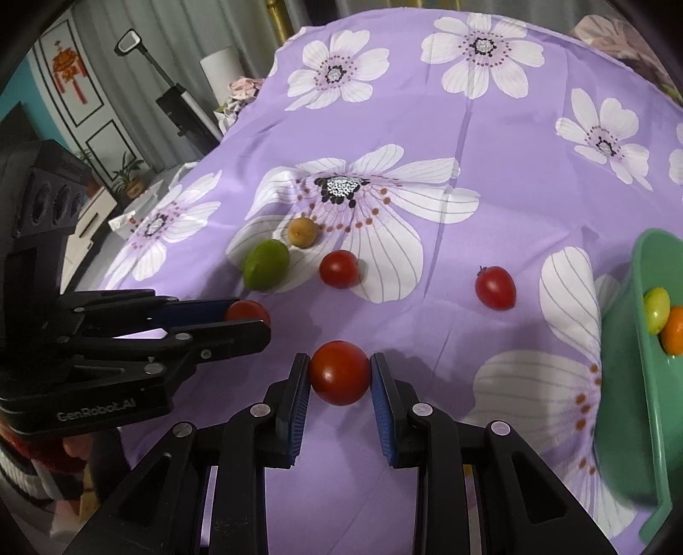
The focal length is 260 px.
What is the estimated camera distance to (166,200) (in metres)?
0.375

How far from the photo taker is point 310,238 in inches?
8.75

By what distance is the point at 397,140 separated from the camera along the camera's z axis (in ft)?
1.000

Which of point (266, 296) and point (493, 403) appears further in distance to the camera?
point (266, 296)

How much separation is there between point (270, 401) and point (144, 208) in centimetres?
91.6

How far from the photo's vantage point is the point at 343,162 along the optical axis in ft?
0.963

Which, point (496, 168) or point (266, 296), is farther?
point (496, 168)

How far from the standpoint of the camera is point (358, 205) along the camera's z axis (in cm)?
22.3

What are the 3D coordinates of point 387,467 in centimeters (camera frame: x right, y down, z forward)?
(2.6, 9.7, 12.2)

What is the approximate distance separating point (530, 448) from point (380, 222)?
0.646 ft

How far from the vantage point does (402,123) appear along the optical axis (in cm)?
33.3

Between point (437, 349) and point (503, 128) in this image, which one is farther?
point (503, 128)

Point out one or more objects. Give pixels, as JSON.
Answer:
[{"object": "orange fruit", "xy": [673, 333]}, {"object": "white roll", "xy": [223, 71]}]

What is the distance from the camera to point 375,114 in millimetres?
370

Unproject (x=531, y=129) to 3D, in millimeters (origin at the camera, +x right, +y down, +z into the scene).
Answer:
(310, -264, 279)

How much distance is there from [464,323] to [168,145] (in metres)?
2.222

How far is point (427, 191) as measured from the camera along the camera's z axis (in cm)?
19.6

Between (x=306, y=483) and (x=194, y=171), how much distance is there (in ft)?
1.724
